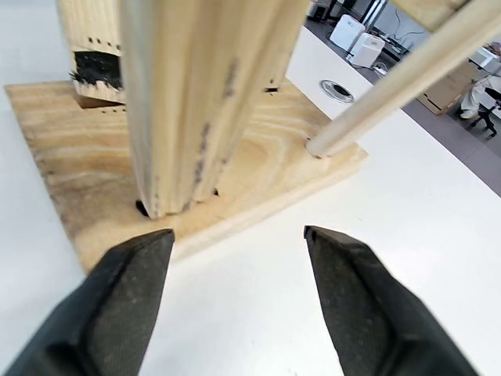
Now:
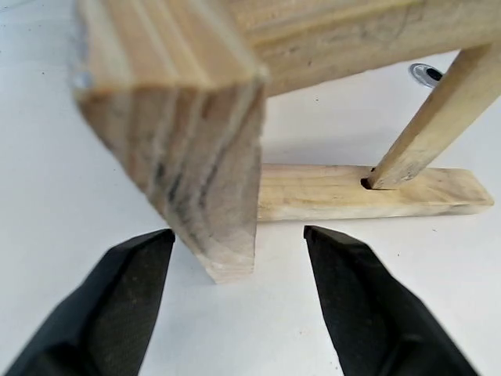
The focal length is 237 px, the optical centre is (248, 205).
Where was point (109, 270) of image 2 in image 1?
on the gripper
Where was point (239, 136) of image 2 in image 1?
moved
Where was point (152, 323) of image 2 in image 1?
on the gripper
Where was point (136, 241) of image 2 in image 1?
on the gripper
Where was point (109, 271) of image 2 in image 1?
on the gripper
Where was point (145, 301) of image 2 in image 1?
on the gripper
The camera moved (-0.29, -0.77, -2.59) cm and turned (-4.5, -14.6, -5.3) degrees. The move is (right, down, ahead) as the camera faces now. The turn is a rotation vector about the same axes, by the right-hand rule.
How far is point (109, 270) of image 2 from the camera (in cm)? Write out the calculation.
In image 1: it moves with the camera, so can't triangulate
Depth ≈ 6.4 cm
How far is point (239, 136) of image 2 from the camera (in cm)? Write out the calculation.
In image 1: it moved, so can't triangulate
Depth ≈ 5.4 cm
